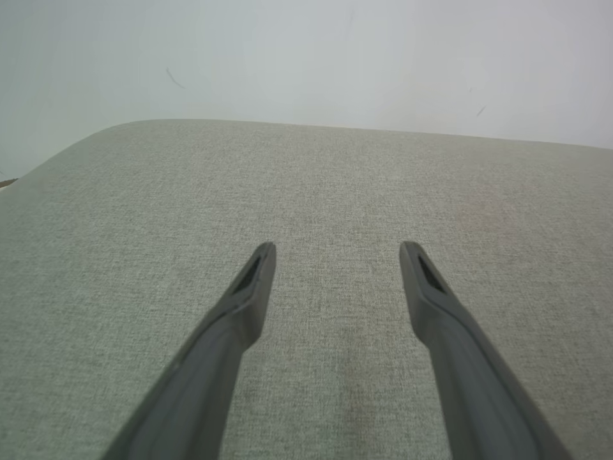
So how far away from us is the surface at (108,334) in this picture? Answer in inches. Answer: Around 6.4in.
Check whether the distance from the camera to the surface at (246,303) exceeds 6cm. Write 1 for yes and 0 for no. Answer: 1
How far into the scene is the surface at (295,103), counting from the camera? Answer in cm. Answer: Around 55.0cm.
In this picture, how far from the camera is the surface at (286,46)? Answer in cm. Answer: Around 50.3cm.
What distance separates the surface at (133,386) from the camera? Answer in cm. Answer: Around 14.5cm.
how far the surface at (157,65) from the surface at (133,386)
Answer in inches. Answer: Around 20.8in.
